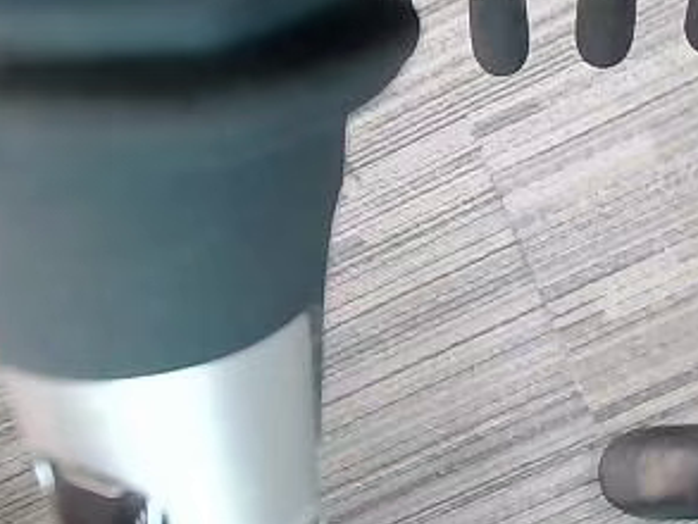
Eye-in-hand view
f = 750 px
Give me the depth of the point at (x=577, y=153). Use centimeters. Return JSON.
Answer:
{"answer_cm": 60.0}
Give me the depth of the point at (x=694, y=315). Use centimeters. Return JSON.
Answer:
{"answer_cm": 54.7}
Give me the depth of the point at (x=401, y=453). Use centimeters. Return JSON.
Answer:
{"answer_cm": 59.9}
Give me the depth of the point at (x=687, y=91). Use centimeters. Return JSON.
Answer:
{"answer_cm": 58.2}
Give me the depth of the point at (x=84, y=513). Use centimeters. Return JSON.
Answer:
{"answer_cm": 8.2}
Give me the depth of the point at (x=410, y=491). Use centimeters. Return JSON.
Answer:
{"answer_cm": 59.2}
